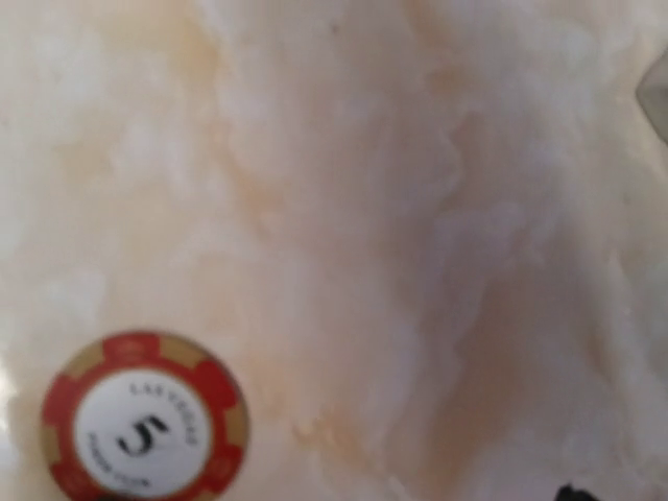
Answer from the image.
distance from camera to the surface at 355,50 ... 4in
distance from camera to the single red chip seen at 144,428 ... 4in
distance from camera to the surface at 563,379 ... 5in
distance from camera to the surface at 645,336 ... 5in
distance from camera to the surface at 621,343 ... 5in
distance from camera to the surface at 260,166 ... 4in
